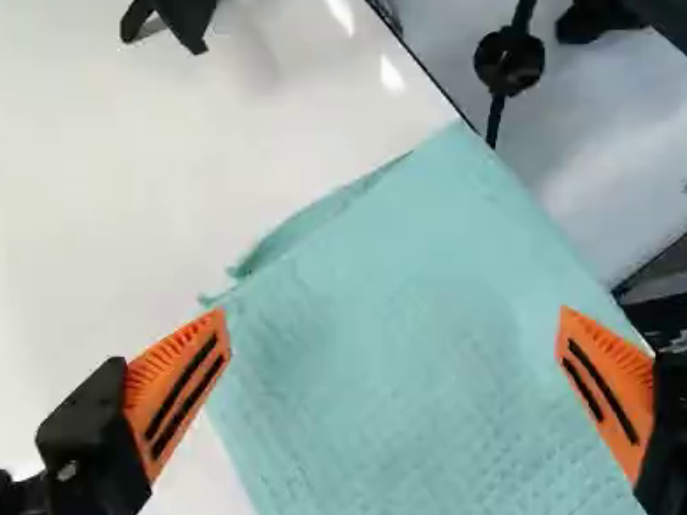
The camera depth at the light green-blue towel at 424,473 is 0.193 metres.
Looking through the camera, the spot at pixel 51,50 is about 0.300 metres away.
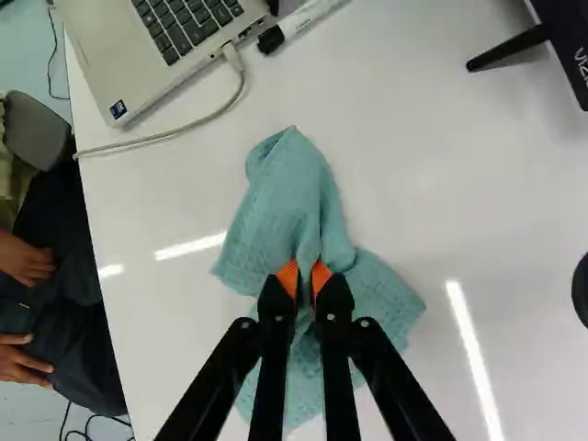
The camera depth at the flat grey laptop at 110,51 is 0.246 metres.
Looking through the camera, the spot at pixel 197,421 is about 0.080 metres away.
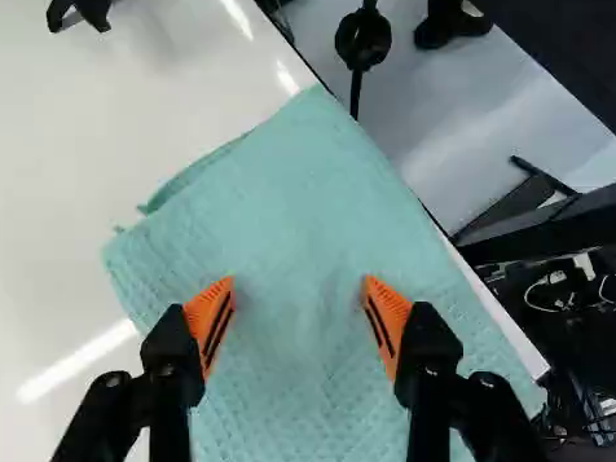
The camera depth at the white table at 9,206 is 0.216 metres.
Looking through the camera, the towel at 307,220 is about 0.199 metres away.
